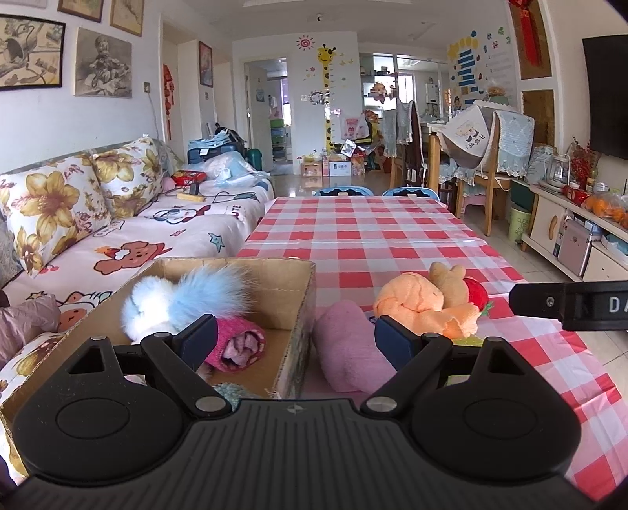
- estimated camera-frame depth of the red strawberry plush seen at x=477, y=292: 32.4 cm
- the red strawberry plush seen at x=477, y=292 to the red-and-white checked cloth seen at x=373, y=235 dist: 35.8 cm
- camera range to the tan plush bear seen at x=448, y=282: 32.4 cm
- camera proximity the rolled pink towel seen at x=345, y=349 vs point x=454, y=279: the rolled pink towel seen at x=345, y=349
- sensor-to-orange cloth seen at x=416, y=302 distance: 28.7 cm
